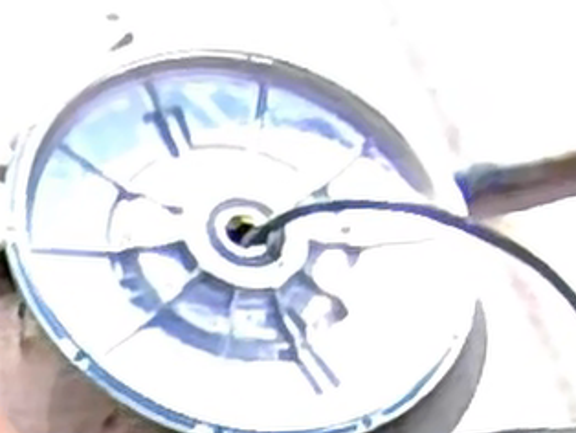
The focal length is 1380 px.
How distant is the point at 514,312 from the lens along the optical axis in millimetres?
678

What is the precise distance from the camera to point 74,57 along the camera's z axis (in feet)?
2.930

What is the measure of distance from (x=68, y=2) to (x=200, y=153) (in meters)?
0.220

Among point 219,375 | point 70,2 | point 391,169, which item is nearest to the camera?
point 219,375

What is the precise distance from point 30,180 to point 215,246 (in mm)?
92

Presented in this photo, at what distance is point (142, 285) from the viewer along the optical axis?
639 millimetres

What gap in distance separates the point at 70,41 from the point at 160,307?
0.991 ft

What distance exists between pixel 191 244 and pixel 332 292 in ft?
0.237

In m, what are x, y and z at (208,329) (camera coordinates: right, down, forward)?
(-0.037, 0.052, 0.639)

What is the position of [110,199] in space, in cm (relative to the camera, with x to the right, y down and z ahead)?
(-8.4, -0.8, 65.7)

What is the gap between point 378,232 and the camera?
0.686 meters

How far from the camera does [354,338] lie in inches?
25.89

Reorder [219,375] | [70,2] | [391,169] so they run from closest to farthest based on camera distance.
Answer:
1. [219,375]
2. [391,169]
3. [70,2]

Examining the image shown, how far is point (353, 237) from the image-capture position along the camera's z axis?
2.253 ft

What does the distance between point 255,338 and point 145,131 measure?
0.125m

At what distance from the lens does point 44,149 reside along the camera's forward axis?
2.153 ft

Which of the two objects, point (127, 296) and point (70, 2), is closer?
point (127, 296)

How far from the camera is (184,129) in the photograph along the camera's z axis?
2.318ft

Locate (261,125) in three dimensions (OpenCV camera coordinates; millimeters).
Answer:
(-14, -47, 718)

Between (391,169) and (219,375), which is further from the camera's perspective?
(391,169)

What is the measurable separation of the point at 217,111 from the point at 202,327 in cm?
13.1

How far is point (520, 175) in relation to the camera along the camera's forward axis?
737 mm

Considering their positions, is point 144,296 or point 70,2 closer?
point 144,296
